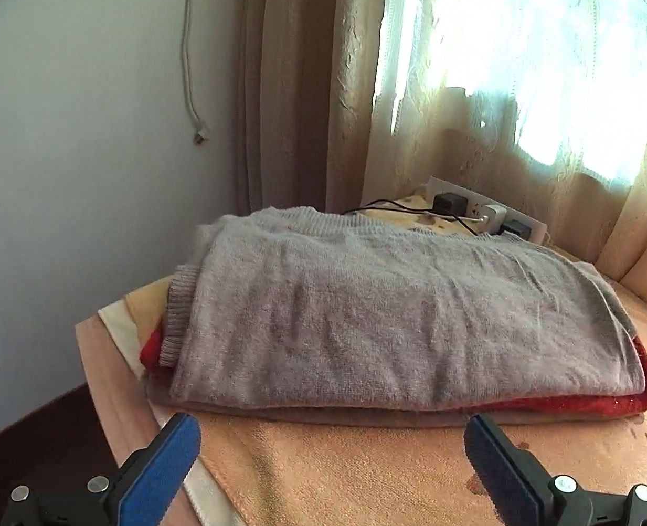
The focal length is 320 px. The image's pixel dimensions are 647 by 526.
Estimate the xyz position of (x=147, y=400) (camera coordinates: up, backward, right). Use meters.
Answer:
(-0.089, -0.183, -0.123)

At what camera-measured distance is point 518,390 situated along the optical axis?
0.162 metres

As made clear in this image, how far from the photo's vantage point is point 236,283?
0.629 ft

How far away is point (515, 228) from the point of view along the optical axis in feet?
1.440

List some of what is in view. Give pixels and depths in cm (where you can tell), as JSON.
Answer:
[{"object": "wall", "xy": [39, 160]}, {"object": "folded sweater", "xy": [380, 318], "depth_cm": 19.3}]

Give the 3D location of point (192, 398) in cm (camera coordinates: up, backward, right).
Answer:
(-7.1, -15.3, -7.2)

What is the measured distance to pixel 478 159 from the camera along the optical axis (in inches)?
23.05

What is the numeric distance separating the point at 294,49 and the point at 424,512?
0.892 metres

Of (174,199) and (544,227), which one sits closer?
(544,227)

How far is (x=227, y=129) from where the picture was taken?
88.1cm

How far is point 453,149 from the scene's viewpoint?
0.632 meters

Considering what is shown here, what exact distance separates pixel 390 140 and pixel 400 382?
1.875 ft

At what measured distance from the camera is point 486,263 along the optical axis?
10.96 inches

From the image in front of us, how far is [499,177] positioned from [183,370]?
62.6 cm

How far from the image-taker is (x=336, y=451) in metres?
0.162

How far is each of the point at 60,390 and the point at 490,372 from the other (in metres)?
1.183

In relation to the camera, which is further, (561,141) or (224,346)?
(561,141)
